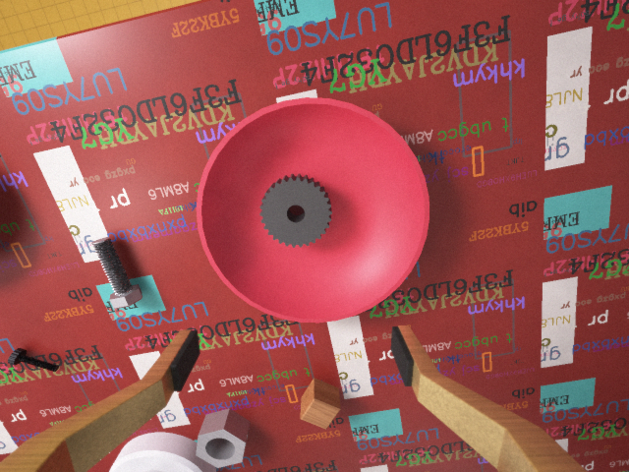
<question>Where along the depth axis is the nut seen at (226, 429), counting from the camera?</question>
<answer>about 26.2 centimetres</answer>
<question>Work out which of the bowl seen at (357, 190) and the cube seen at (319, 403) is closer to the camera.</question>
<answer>the bowl</answer>
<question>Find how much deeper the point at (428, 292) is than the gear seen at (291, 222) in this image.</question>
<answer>about 3.9 centimetres</answer>
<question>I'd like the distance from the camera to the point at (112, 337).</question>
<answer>about 25.6 centimetres</answer>
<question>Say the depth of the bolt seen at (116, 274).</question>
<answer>about 22.3 centimetres</answer>
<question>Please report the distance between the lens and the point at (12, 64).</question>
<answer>about 19.4 centimetres</answer>
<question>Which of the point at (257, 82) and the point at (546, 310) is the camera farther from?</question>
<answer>the point at (546, 310)</answer>
